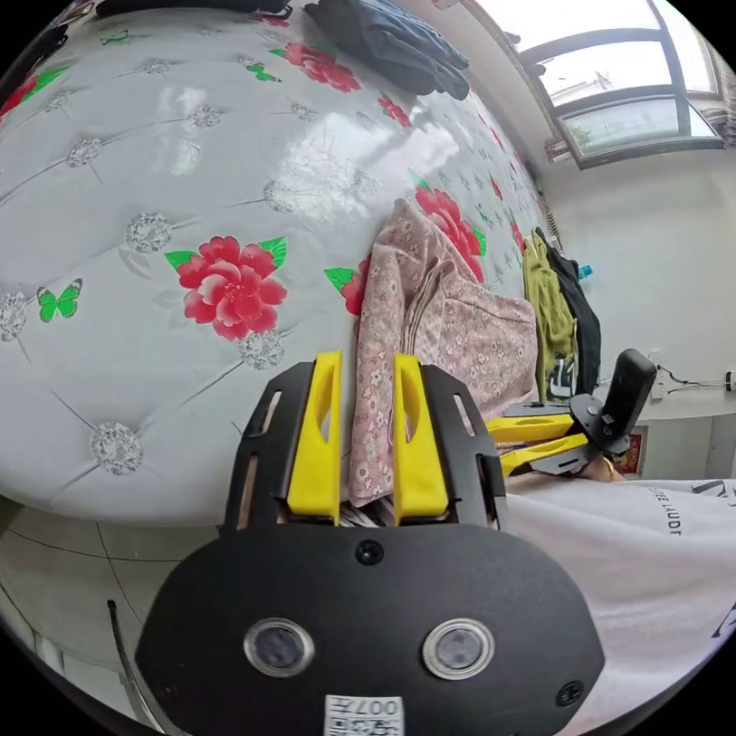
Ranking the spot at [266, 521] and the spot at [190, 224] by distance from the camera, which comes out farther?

It would be the spot at [190, 224].

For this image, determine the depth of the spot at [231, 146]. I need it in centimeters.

Roughly 14.3 centimeters from the viewpoint.

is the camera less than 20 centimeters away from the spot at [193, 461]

yes

